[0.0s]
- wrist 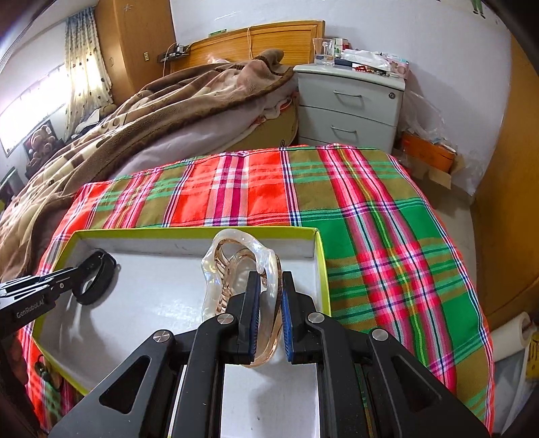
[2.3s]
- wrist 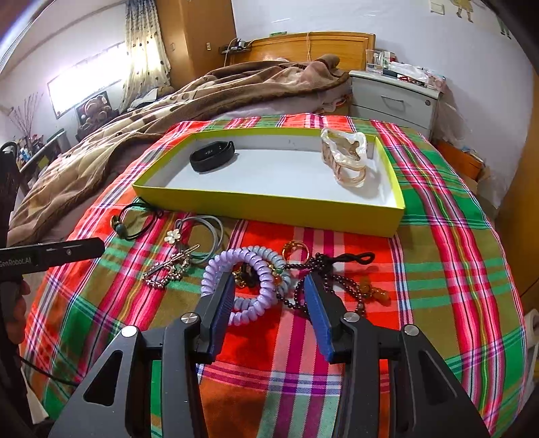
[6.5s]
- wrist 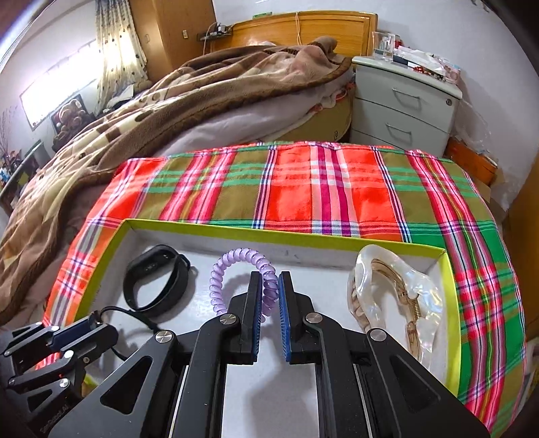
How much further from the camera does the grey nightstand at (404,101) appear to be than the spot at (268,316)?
35.6 cm
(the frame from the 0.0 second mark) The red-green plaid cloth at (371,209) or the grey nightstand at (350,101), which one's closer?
The red-green plaid cloth
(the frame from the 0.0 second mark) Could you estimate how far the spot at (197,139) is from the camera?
48.0 cm
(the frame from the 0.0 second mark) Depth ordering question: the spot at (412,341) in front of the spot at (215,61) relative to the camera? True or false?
True
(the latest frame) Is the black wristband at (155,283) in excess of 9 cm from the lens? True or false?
True
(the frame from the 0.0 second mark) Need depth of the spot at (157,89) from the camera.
95.2 cm
